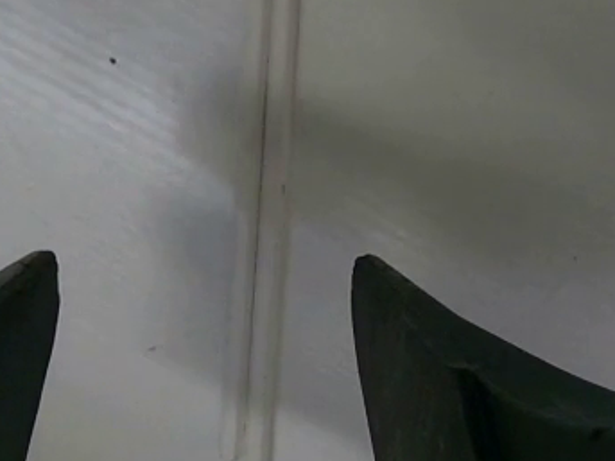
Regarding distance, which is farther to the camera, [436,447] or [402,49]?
[402,49]

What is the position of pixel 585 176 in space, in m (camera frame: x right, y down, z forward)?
(0.065, -0.013, 0.172)

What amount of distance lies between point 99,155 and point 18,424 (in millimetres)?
85

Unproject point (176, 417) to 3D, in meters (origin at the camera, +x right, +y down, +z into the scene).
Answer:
(-0.041, 0.058, 0.222)

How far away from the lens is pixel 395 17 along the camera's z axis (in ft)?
0.527

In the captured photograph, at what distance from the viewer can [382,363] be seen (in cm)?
12.2

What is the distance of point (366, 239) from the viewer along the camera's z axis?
18.6 cm

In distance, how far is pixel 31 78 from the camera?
17.8cm

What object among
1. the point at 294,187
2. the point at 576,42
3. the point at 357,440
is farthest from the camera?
the point at 357,440

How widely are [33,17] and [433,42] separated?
0.327 feet

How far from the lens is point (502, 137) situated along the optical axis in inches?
6.70

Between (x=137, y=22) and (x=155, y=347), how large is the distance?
0.097 m

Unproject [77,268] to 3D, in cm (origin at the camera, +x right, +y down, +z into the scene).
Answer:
(-6.8, 1.1, 20.3)

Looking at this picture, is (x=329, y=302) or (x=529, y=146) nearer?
(x=529, y=146)

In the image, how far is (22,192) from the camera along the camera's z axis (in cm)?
19.4

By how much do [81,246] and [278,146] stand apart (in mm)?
67

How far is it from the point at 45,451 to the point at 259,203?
12.4 centimetres

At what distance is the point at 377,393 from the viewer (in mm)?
128

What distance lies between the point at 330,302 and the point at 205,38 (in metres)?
0.078

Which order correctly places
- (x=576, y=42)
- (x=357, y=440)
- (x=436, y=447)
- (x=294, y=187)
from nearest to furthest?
1. (x=436, y=447)
2. (x=576, y=42)
3. (x=294, y=187)
4. (x=357, y=440)

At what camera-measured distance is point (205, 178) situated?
18.5 cm

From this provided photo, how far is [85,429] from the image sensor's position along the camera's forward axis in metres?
0.230
